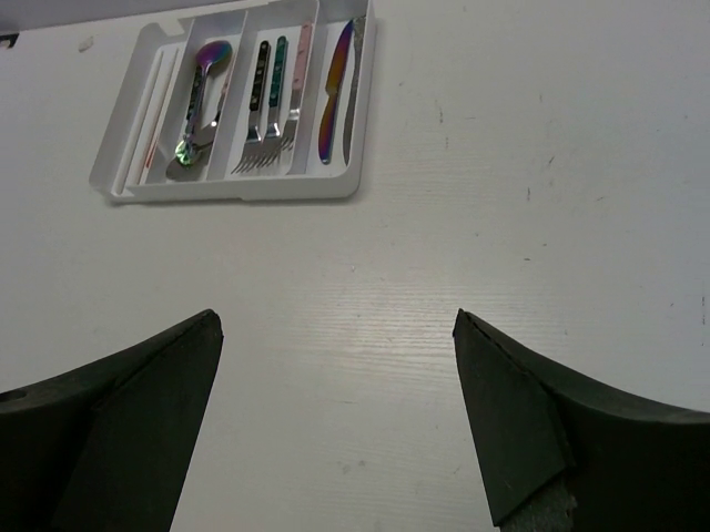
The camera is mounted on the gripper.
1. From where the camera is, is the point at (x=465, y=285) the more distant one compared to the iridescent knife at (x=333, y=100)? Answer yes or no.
no
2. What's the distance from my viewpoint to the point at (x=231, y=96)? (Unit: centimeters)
52.9 centimeters
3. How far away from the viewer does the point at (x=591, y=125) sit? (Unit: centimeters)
43.2 centimeters
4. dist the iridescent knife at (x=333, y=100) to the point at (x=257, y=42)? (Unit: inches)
6.4 inches
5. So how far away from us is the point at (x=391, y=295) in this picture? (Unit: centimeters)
41.7 centimeters
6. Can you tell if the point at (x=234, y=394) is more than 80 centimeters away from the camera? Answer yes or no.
no
